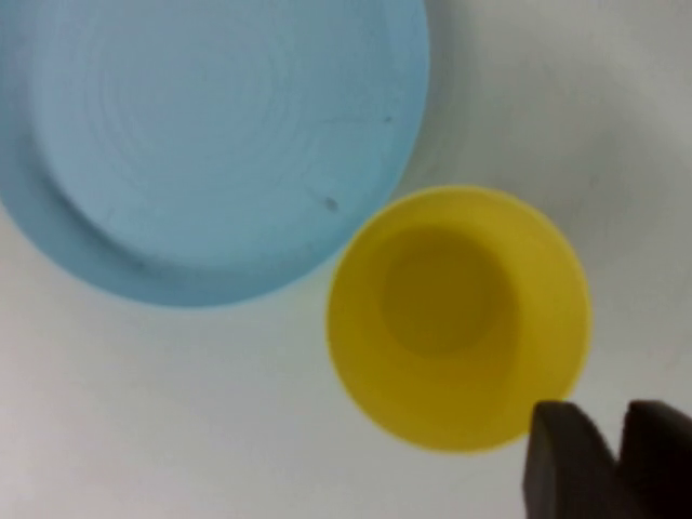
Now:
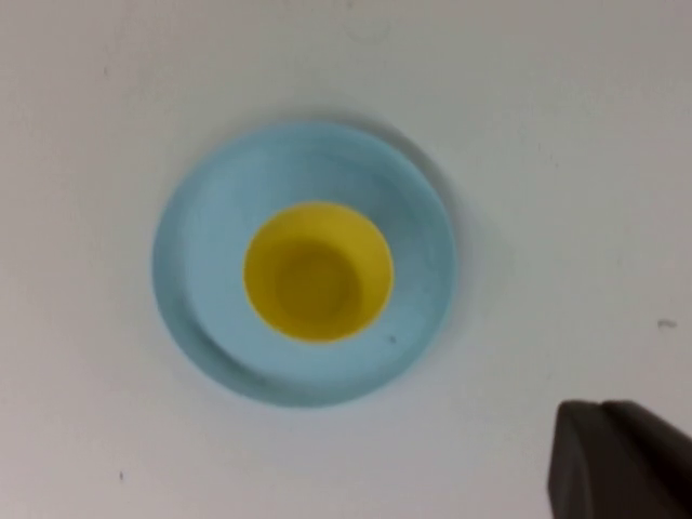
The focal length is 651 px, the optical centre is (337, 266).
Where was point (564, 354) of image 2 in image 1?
[578, 234]
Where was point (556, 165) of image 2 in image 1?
out of view
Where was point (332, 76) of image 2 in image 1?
out of view
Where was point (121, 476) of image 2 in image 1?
out of view
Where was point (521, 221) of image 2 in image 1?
[516, 23]
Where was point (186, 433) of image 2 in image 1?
[29, 343]
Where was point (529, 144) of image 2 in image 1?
out of view
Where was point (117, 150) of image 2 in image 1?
out of view
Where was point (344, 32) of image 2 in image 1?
out of view
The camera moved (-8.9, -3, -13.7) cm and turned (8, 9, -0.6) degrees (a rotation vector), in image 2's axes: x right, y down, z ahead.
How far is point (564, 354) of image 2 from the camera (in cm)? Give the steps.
Same point in image 1: (578, 234)
Lens distortion: small
With the camera's turn undone = (578, 234) rotated by (-8, -9, 0.6) degrees = (468, 327)
Shift in x = 468 - 564 = -96 px
Pixels from centre = 468 - 337 = 131 px
Depth = (focal length · move right - pixels from centre · move ahead) / shift = (651 · (-8.9) - 131 · (-13.7)) / (-96) = (-5793.9 - (-1794.7)) / (-96) = -3999.2 / (-96) = 41.7 cm
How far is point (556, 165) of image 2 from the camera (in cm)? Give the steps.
Same point in image 1: out of view, so can't triangulate
Depth by eye ≈ 42.7 cm
